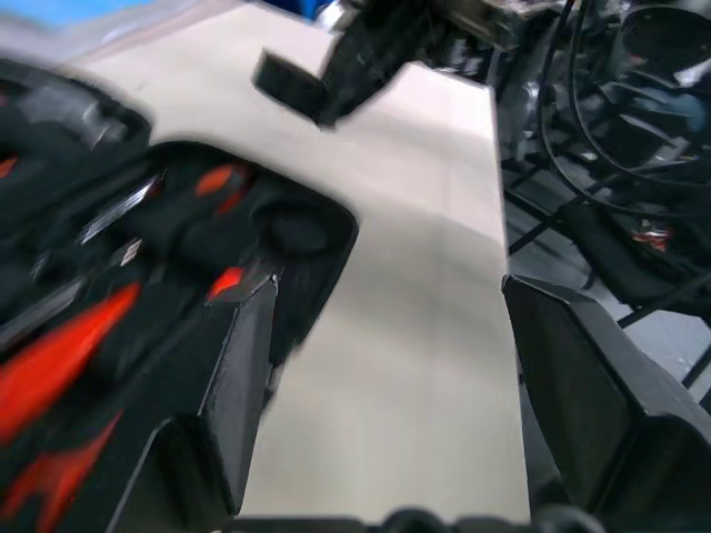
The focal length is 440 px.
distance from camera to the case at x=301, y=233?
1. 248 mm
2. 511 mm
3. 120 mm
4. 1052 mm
1. 248 mm
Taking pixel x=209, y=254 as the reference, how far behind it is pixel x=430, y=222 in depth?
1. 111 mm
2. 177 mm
1. 111 mm
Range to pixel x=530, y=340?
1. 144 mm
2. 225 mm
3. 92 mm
3. 92 mm
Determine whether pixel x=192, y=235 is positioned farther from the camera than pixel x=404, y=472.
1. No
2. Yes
2. Yes
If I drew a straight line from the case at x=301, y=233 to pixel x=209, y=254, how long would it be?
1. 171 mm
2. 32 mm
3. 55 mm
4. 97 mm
3. 55 mm
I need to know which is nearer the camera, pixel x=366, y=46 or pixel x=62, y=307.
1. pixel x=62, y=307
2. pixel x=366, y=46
1. pixel x=62, y=307
